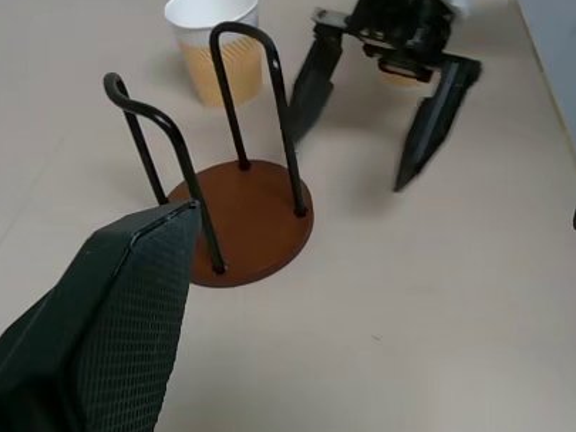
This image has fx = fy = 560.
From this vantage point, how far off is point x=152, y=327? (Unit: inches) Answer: Point x=152, y=327 appears at a camera distance of 3.2 inches.
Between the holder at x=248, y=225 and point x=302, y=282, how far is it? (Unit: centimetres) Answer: The vector from point x=302, y=282 to the holder at x=248, y=225 has a length of 5.3 centimetres.
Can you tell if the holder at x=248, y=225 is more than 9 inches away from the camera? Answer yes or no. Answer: Yes.
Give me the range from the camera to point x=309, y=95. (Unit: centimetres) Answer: Point x=309, y=95 is at a depth of 34.5 centimetres.
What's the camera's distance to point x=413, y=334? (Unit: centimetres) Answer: The depth of point x=413, y=334 is 29.3 centimetres.
